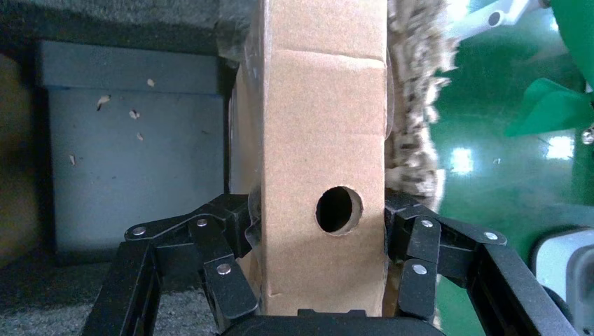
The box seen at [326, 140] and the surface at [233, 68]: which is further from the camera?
surface at [233, 68]
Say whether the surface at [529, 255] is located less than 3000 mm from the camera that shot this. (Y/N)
Y
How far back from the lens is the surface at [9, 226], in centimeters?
28.0
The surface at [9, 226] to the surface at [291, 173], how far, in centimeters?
31.6
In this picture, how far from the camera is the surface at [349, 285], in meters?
0.123
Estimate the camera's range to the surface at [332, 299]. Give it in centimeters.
12.1
